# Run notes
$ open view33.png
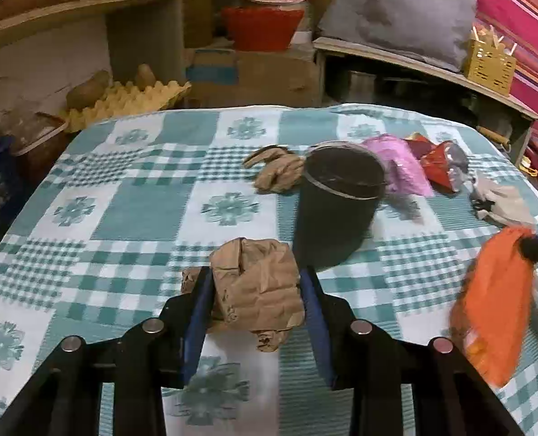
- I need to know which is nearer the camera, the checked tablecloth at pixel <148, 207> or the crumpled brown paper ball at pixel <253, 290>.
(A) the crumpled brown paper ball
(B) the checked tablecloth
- (A)
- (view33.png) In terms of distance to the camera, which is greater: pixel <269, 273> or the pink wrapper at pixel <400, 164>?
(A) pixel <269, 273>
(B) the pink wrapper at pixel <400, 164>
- (B)
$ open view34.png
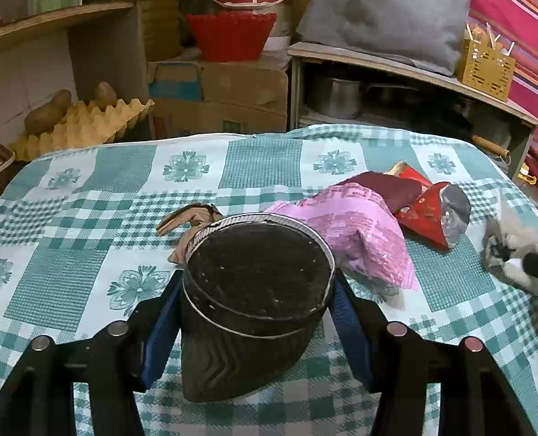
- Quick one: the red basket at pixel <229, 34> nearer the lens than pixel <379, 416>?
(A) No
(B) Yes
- (A)
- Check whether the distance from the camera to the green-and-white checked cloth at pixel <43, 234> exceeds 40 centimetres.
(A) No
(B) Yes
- (A)
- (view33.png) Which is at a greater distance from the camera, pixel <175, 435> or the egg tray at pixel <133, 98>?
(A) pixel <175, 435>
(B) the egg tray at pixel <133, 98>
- (B)
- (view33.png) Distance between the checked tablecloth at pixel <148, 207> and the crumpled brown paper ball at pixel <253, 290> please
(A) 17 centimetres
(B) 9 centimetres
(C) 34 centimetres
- (A)
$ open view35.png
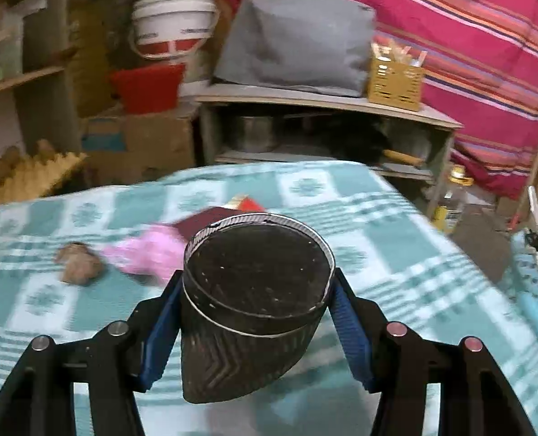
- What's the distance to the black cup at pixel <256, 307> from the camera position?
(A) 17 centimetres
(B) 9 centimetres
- (B)
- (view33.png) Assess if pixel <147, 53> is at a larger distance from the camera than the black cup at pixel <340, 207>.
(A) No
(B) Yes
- (B)
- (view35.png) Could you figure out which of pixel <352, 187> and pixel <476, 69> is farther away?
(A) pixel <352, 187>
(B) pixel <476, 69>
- (B)
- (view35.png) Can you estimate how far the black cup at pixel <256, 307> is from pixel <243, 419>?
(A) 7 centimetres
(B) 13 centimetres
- (B)
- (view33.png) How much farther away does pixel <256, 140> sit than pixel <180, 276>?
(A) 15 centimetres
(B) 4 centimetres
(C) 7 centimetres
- (A)
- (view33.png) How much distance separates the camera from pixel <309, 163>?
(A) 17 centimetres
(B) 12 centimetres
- (A)
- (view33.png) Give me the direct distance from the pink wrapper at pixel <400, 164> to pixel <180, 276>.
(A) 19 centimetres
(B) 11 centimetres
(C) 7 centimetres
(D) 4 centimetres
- (A)
